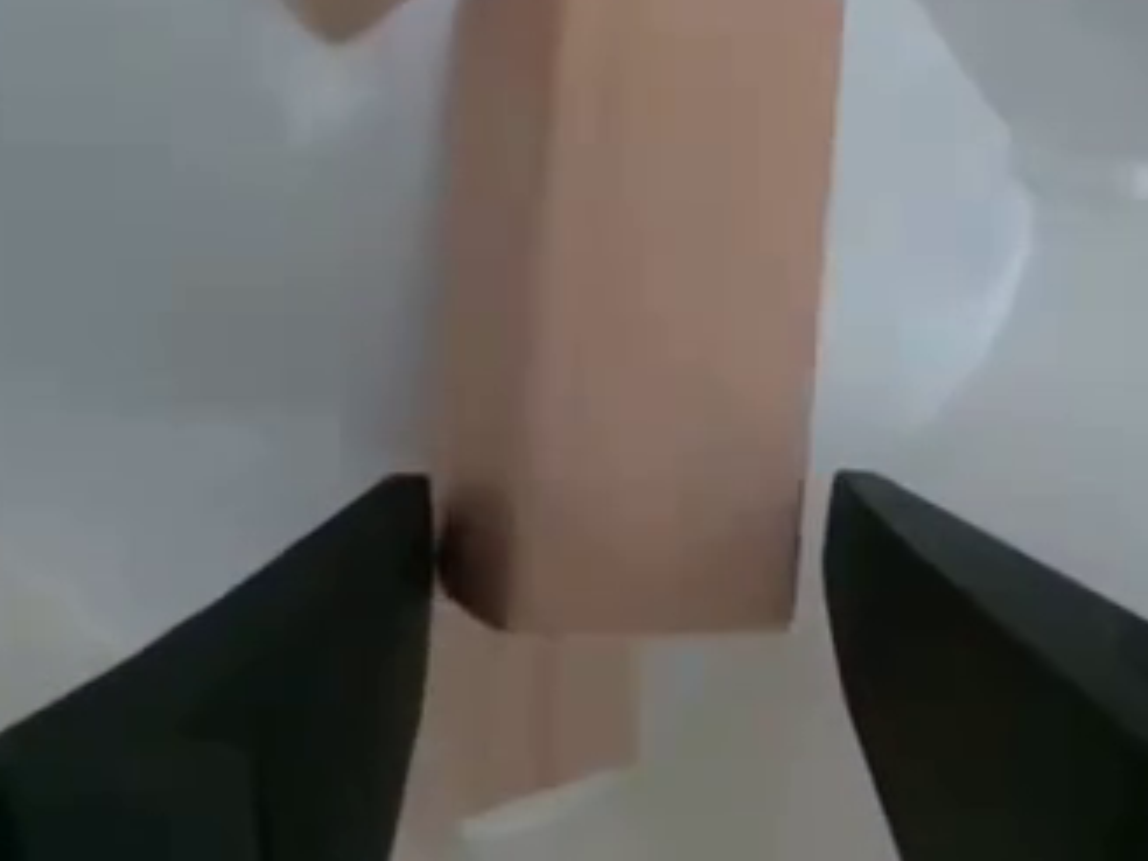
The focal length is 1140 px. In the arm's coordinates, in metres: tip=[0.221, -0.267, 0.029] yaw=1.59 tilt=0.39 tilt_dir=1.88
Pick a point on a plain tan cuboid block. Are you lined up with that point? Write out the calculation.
Plain tan cuboid block: pixel (638, 271)
Going straight down, the gripper lands at: (631, 528)
Offset right in the picture ≈ -0.003 m
Offset up in the picture ≈ 0.026 m
Picture right, in the arm's axes = (cos(yaw), sin(yaw)) = (cos(1.59), sin(1.59)) = (-0.019, 1.000)
Picture up, in the arm's axes = (-sin(yaw), cos(yaw)) = (-1.000, -0.019)
Move = offset right · picture right + offset up · picture up = -0.003 · (-0.019, 1.000) + 0.026 · (-1.000, -0.019) = (-0.026, -0.003) m
Target = tip + move = (0.221, -0.267) + (-0.026, -0.003) = (0.195, -0.270) m
Distance to move = √((-0.026)² + (-0.003)²) = 0.026 m
Lined up (within 0.02 m)? 0.026 ≥ 0.02, so no
